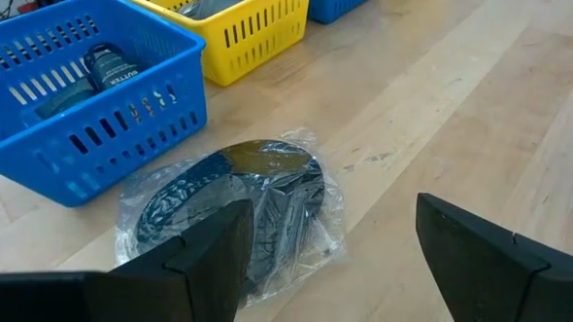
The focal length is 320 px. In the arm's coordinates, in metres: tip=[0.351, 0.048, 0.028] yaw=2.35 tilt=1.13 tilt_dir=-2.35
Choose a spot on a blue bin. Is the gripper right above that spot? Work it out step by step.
Blue bin: at (66, 156)
Where the gripper would land: (330, 254)
Error right in the image ≈ -0.122 m
Error up in the image ≈ 0.037 m
Image right, in the arm's axes = (cos(yaw), sin(yaw)) = (cos(2.35), sin(2.35)) = (-0.703, 0.711)
Image up, in the arm's axes = (-sin(yaw), cos(yaw)) = (-0.711, -0.703)
Move = error right · image right + error up · image up = -0.122 · (-0.703, 0.711) + 0.037 · (-0.711, -0.703) = (0.059, -0.113) m
Target = tip + move = (0.351, 0.048) + (0.059, -0.113) = (0.410, -0.065) m
Distance to move = √(0.059² + (-0.113)²) = 0.127 m
Lined up (within 0.02 m)? 0.127 ≥ 0.02, so no
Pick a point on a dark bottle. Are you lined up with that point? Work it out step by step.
Dark bottle: at (112, 70)
Where the gripper would land: (330, 254)
Error right in the image ≈ -0.146 m
Error up in the image ≈ 0.131 m
Image right, in the arm's axes = (cos(yaw), sin(yaw)) = (cos(2.35), sin(2.35)) = (-0.703, 0.711)
Image up, in the arm's axes = (-sin(yaw), cos(yaw)) = (-0.711, -0.703)
Move = error right · image right + error up · image up = -0.146 · (-0.703, 0.711) + 0.131 · (-0.711, -0.703) = (0.009, -0.196) m
Target = tip + move = (0.351, 0.048) + (0.009, -0.196) = (0.360, -0.148) m
Distance to move = √(0.009² + (-0.196)²) = 0.196 m
Lined up (within 0.02 m)? 0.196 ≥ 0.02, so no
